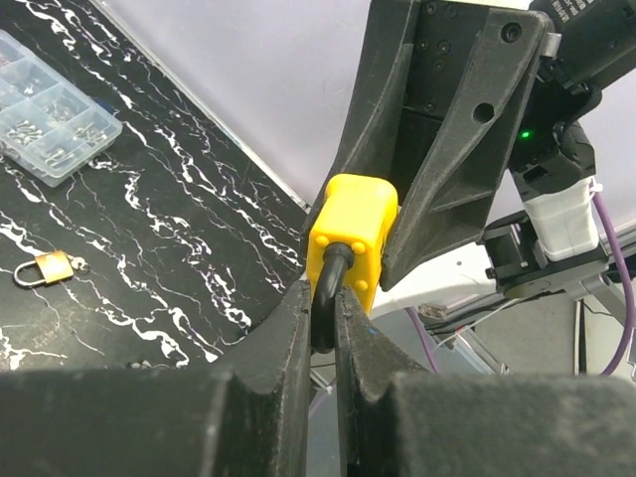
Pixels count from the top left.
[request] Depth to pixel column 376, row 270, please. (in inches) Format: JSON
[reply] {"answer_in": 6.2}
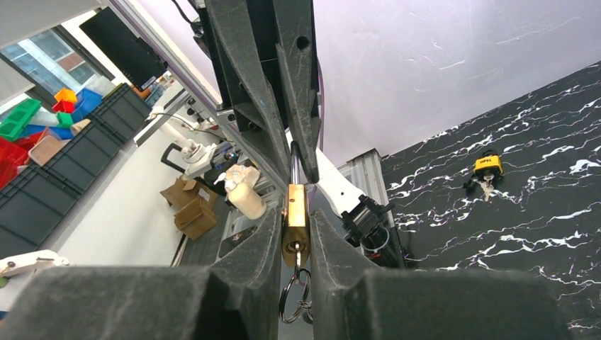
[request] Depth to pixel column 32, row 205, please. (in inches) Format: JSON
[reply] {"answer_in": 70.8}
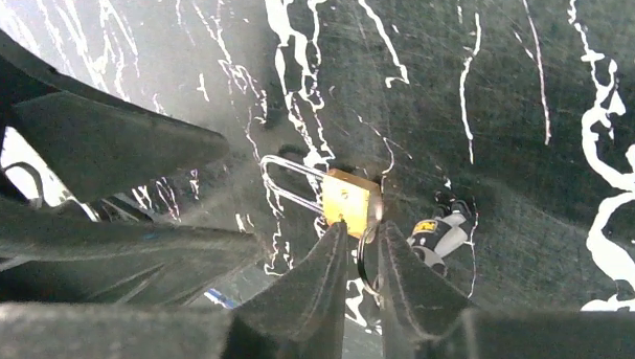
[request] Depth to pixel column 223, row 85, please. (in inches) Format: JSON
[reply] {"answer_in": 9.8}
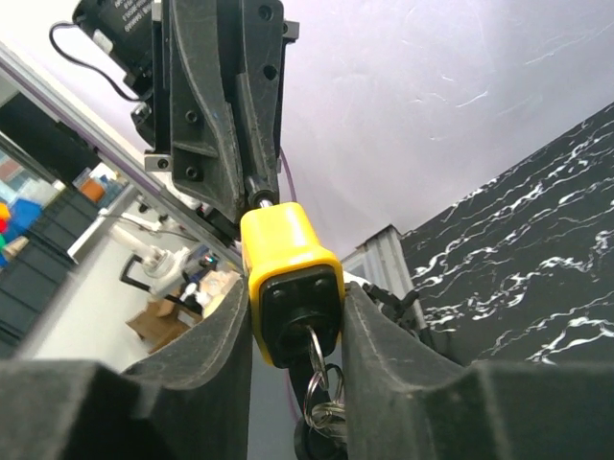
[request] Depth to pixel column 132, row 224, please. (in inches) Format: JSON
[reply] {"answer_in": 55.2}
